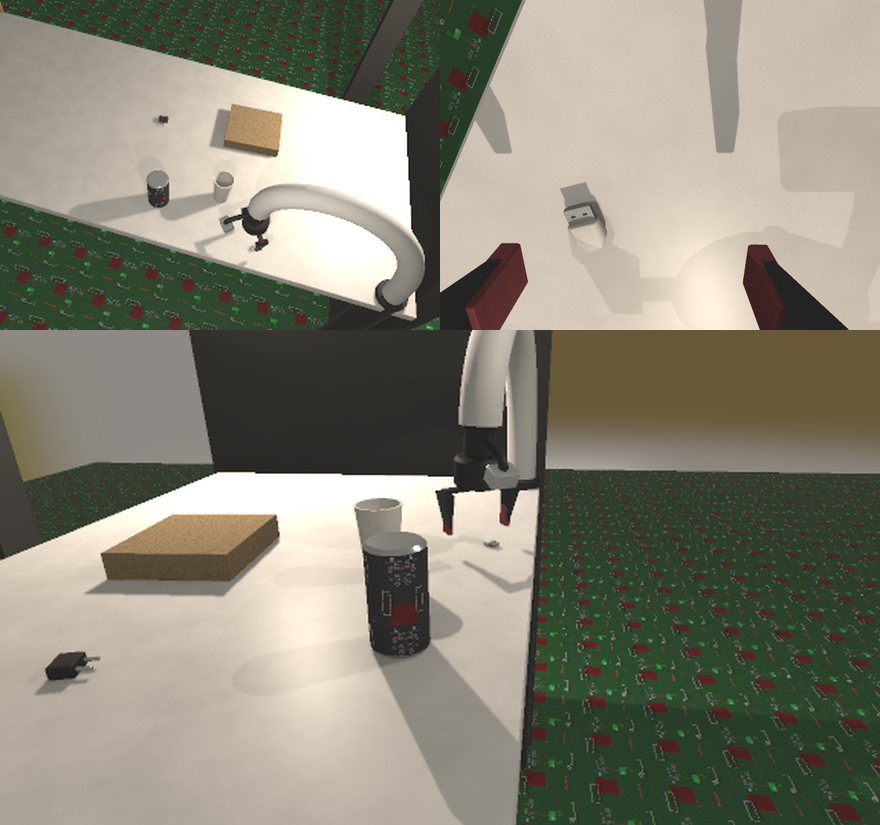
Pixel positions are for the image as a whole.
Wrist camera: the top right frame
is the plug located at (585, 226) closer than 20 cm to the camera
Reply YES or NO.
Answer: YES
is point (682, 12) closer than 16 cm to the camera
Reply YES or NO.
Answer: YES
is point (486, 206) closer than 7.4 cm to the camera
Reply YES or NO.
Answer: NO
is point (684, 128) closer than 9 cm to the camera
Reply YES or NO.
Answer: NO
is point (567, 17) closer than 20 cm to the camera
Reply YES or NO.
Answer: YES
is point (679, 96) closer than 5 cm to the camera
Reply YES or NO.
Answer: NO
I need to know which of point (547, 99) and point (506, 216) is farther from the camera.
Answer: Looks like point (506, 216).
